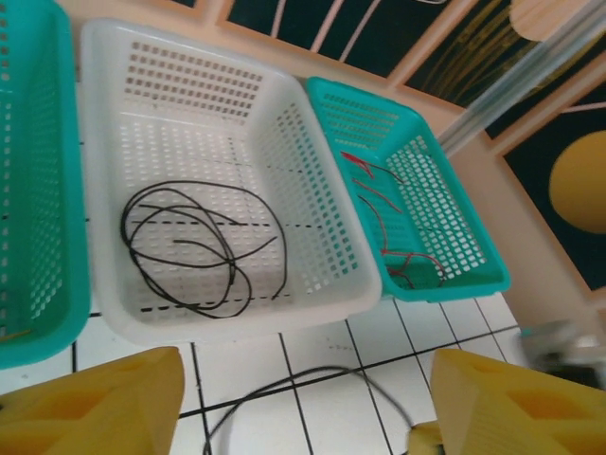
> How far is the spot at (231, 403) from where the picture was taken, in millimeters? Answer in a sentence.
Relative to the camera, the spot at (231, 403) sits at a depth of 354 millimeters.
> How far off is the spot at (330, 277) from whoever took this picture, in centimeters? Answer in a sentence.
The estimated depth of the spot at (330, 277) from the camera is 42.6 centimeters.
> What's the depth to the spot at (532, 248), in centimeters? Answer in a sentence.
In camera coordinates, the spot at (532, 248) has a depth of 73.1 centimeters.
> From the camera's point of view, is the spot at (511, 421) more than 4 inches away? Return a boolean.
False
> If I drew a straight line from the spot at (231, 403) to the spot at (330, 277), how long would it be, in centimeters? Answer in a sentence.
The distance from the spot at (231, 403) to the spot at (330, 277) is 16.6 centimeters.
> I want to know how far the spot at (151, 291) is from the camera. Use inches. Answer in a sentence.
From the lens, the spot at (151, 291) is about 14.3 inches away.
